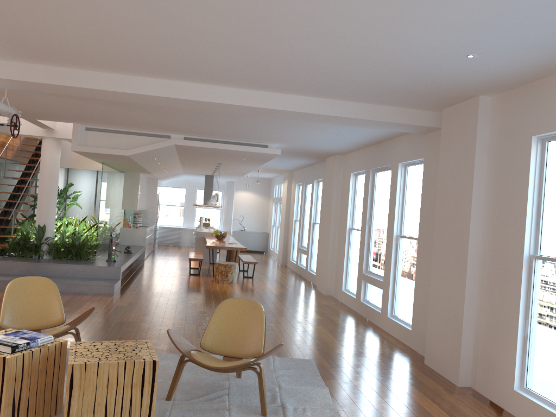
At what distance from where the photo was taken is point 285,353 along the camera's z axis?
17.2 feet

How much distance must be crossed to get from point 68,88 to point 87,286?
3.86 meters

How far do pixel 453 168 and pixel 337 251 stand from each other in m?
4.33

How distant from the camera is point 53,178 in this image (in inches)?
347

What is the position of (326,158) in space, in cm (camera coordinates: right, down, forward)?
(100, -102, 992)

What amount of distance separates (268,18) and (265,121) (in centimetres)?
315

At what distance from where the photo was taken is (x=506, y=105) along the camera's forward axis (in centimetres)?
440

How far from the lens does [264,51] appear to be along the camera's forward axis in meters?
3.80

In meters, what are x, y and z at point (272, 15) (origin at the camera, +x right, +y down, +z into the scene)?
(-0.03, -1.24, 3.09)

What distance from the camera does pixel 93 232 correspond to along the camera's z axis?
10.5m

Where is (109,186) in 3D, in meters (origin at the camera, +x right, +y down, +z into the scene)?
(-3.70, -0.48, 10.60)

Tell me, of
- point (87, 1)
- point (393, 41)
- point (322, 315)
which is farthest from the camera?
point (322, 315)

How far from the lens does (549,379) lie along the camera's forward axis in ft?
12.3

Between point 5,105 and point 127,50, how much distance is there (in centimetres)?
195

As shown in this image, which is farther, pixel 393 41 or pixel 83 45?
pixel 83 45

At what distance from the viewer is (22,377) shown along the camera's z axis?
3.08 m

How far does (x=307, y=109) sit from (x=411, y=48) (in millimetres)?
1815

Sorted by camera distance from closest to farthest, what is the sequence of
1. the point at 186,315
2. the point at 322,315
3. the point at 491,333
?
the point at 491,333, the point at 186,315, the point at 322,315

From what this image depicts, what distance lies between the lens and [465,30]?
3.10 m

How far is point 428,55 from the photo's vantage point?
3.61m

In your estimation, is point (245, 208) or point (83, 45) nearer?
point (83, 45)

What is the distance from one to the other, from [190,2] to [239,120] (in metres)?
3.38

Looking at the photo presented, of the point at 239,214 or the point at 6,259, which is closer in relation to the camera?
the point at 6,259
